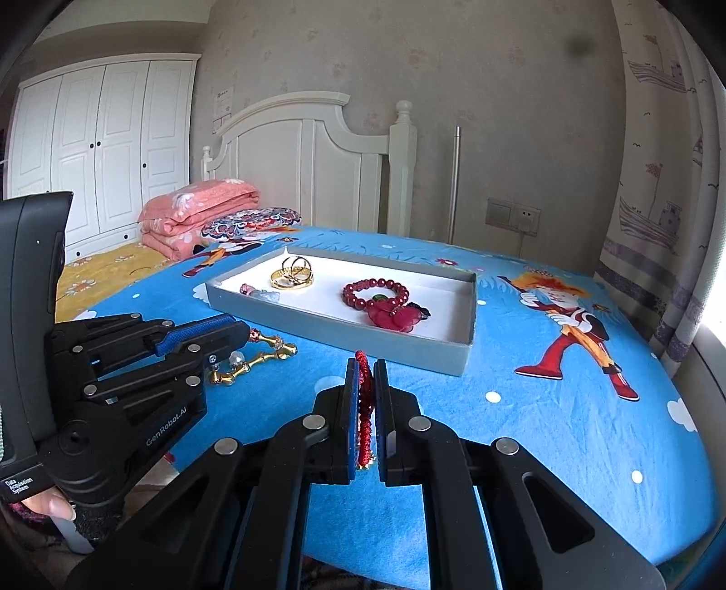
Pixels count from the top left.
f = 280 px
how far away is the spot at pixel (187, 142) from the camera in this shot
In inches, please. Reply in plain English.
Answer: Maybe 66.5 in.
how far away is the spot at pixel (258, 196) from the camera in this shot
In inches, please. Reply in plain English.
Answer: Maybe 51.7 in.
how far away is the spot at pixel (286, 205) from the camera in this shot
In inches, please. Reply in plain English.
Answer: Maybe 48.1 in.
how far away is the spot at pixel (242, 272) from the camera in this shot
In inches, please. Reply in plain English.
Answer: Maybe 13.7 in.
